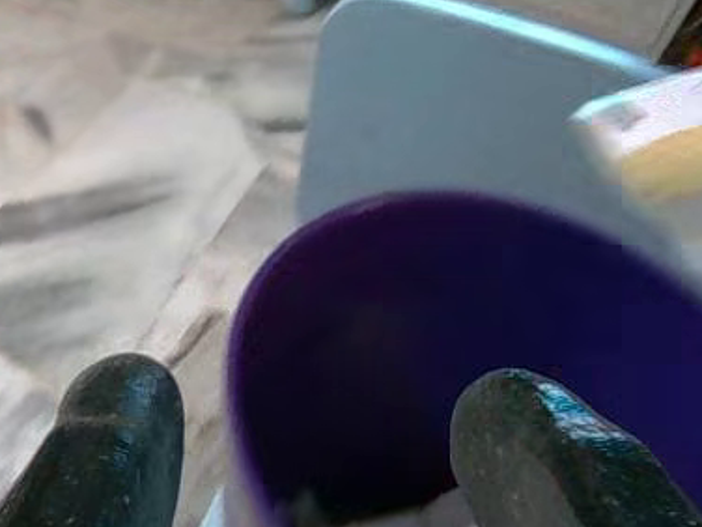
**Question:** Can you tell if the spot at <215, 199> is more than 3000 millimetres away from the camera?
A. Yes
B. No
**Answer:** B.

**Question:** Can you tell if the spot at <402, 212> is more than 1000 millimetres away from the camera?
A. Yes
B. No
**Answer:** B.

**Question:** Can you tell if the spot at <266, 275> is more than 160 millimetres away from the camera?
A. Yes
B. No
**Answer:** A.

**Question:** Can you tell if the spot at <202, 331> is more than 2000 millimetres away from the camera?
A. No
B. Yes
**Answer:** A.

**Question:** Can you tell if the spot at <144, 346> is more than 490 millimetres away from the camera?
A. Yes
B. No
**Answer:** A.

